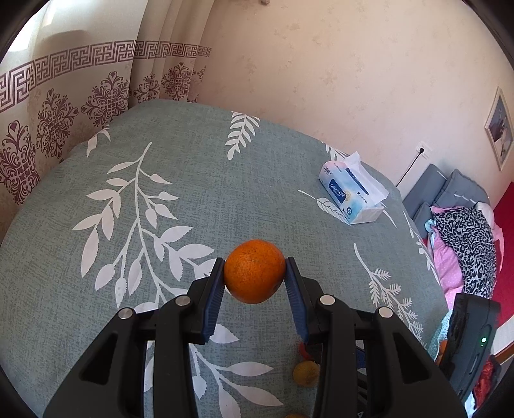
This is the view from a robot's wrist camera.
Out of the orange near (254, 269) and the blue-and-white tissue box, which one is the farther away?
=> blue-and-white tissue box
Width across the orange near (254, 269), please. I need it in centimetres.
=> 3
